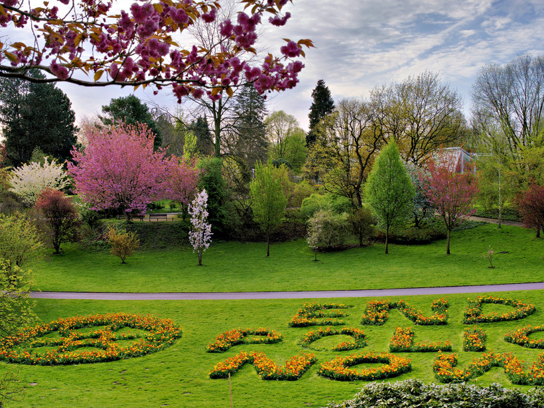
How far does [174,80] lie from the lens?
383cm

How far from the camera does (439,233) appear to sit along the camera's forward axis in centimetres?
3209

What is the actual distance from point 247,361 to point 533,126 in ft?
118

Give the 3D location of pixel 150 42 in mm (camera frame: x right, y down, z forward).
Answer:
(-898, -1180, 3759)

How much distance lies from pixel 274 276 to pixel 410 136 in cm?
1814

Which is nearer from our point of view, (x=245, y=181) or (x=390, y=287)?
(x=390, y=287)

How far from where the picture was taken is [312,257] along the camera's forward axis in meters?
28.4

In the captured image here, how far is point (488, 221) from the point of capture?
35.7 m

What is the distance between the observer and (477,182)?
3289cm

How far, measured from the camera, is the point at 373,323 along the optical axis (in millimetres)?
16529

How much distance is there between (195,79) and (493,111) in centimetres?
4337

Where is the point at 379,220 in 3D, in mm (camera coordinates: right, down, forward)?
(6073, 976, 29495)

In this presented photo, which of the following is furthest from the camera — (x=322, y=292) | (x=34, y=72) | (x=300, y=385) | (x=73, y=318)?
(x=322, y=292)

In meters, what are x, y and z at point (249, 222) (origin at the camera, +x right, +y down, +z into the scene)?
(-1.49, 1.24, 33.32)

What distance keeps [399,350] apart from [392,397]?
30.1 ft

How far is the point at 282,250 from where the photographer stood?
99.3 feet

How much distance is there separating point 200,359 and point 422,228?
21.7 metres

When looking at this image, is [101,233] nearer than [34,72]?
No

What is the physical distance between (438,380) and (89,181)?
984 inches

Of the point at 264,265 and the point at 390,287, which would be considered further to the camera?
the point at 264,265

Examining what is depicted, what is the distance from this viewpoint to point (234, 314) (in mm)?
18042

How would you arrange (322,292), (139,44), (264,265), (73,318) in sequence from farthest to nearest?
(264,265), (322,292), (73,318), (139,44)

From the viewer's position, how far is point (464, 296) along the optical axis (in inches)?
729
